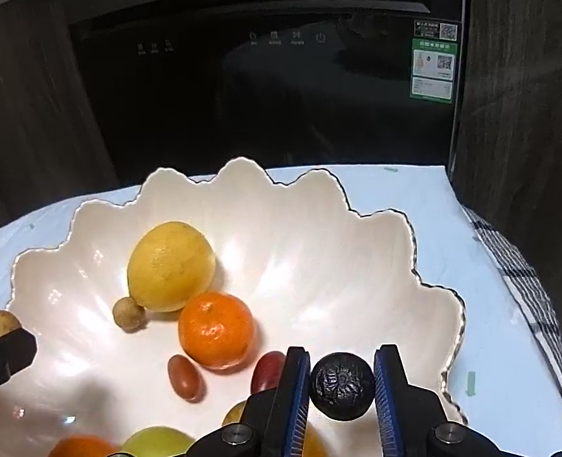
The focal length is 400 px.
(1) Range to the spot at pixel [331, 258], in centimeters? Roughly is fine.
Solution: 23
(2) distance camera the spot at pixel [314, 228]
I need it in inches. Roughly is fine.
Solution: 10
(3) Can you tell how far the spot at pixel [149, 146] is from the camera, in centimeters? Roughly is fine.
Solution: 62
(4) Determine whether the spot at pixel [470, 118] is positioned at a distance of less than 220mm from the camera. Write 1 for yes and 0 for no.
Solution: 0
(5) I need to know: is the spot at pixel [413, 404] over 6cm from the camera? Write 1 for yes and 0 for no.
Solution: 1
